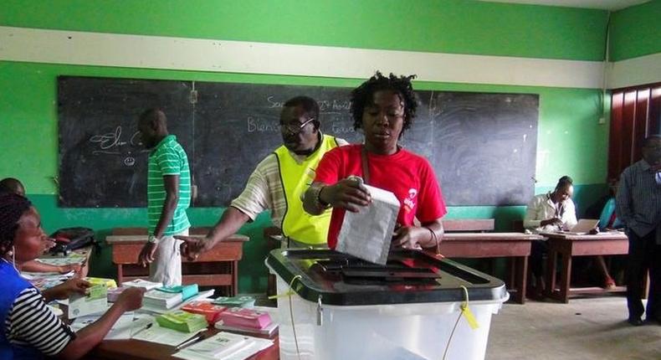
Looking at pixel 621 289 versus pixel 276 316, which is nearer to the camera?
pixel 276 316

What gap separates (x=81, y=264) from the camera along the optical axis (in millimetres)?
3008

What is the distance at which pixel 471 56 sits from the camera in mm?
5715

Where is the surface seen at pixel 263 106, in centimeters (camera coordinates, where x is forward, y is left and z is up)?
(517, 64, 71)

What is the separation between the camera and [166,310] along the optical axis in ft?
6.48

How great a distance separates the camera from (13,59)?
466 cm

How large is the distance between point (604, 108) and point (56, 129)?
583 centimetres

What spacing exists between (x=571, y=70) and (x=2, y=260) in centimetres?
601

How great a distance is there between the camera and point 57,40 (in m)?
4.72

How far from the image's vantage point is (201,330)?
1.79 meters

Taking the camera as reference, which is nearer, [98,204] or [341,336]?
[341,336]

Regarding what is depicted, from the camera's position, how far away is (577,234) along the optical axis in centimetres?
529

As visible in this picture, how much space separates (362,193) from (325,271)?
19 cm

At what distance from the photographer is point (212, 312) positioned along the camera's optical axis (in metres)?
1.89

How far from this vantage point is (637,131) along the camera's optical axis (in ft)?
19.8

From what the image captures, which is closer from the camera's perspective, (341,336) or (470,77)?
(341,336)

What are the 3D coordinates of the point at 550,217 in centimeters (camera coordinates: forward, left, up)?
(570, -235, -40)

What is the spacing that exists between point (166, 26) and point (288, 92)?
127 centimetres

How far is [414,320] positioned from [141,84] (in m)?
4.48

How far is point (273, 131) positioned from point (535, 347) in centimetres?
297

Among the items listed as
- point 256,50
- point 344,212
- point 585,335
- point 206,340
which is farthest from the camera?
point 256,50

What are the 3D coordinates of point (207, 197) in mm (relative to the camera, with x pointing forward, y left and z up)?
(5078, 1172, -163)

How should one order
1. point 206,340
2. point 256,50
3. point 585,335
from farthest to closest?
point 256,50 > point 585,335 > point 206,340
